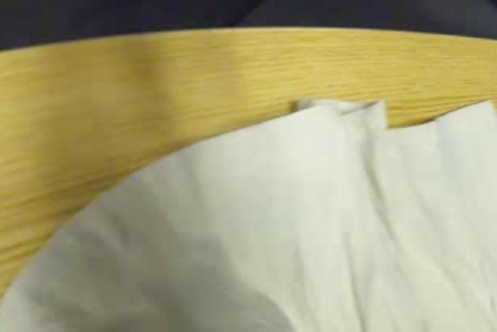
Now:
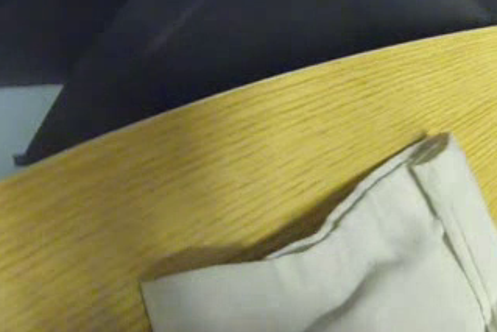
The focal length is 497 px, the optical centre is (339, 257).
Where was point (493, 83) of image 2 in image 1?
out of view
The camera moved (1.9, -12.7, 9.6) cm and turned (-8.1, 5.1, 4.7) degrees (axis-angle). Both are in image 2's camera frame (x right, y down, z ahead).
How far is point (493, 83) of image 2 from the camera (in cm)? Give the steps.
Match in image 1: out of view, so can't triangulate
Depth by eye ≈ 31.6 cm
